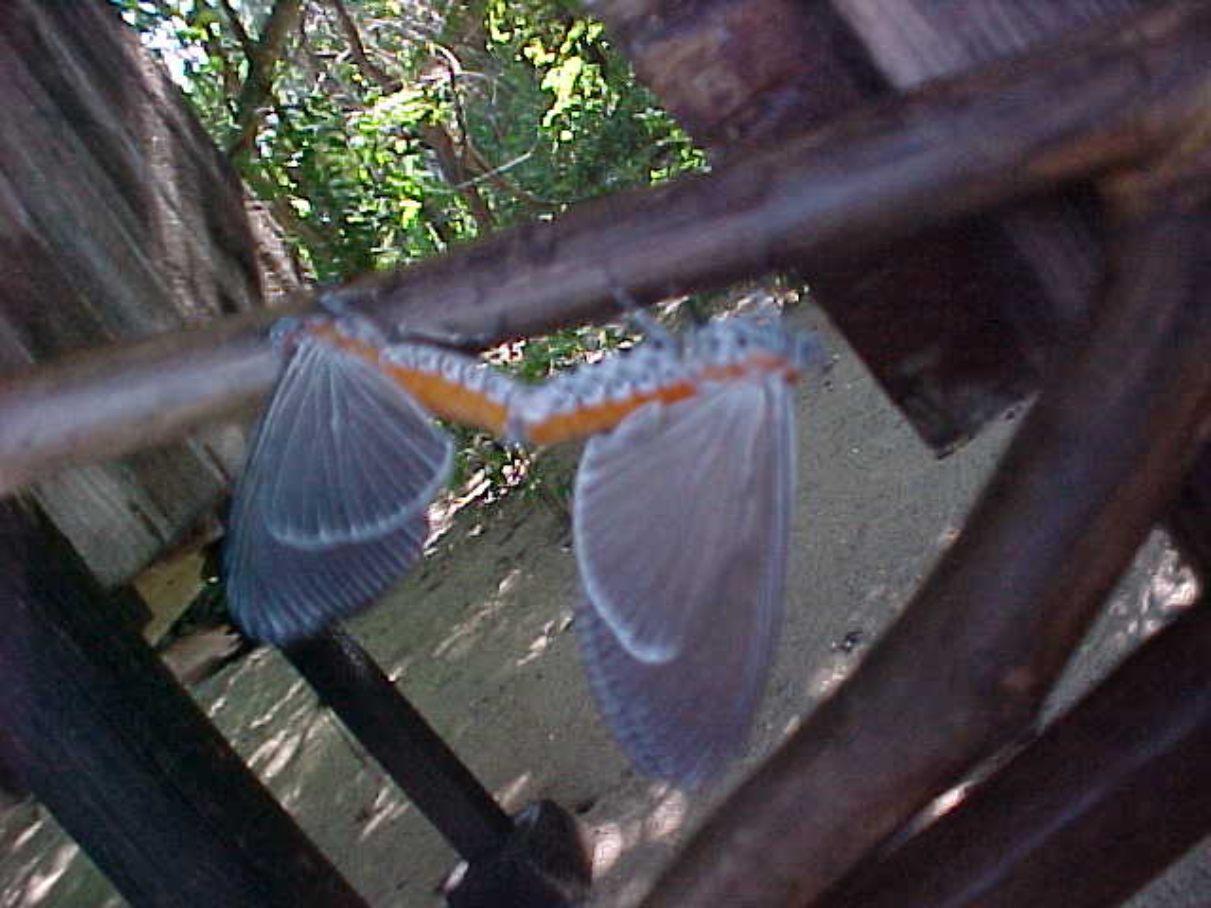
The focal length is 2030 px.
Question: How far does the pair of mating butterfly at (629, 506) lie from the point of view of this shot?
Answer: 7.5 inches

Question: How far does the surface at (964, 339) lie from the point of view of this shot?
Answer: 9.4 inches

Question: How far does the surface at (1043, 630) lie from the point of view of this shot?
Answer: 7.6 inches

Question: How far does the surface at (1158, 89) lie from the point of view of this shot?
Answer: 7.6 inches

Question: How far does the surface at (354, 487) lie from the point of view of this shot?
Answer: 8.2 inches

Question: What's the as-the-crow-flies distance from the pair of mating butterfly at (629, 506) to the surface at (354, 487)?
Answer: 1.3 inches

